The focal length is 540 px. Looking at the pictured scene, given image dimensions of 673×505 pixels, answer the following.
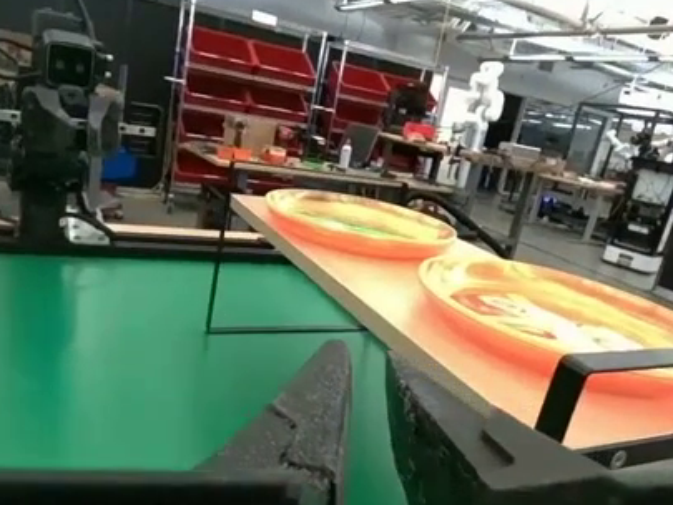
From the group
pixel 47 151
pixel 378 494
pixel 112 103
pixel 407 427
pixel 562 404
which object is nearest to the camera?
pixel 407 427

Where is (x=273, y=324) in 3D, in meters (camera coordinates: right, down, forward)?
(-0.070, 0.079, 0.582)

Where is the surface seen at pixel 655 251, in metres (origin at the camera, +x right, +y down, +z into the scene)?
(2.816, -0.004, 4.889)

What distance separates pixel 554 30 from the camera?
5051 mm

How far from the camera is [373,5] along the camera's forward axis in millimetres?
4930

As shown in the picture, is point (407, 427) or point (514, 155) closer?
point (407, 427)

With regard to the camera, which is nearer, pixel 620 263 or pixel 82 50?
pixel 82 50

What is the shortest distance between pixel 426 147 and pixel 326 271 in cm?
346.9

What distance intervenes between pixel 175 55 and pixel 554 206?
4047mm

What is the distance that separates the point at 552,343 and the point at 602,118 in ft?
18.55

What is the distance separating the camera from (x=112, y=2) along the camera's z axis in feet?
11.63

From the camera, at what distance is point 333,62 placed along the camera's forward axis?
4.36m

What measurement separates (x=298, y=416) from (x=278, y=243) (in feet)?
1.04

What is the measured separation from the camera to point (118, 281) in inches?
23.81

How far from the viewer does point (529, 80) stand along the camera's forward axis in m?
5.23

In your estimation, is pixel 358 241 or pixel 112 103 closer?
pixel 358 241

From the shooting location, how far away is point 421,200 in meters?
3.33

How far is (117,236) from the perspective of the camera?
0.71 m

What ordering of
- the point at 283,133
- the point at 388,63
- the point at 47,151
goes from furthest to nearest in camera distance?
the point at 388,63, the point at 283,133, the point at 47,151

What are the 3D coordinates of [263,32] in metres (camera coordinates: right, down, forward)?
(-0.570, -1.695, 4.150)

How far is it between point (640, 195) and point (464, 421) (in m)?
5.71

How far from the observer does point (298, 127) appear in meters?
3.74

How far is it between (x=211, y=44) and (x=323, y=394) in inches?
163.67
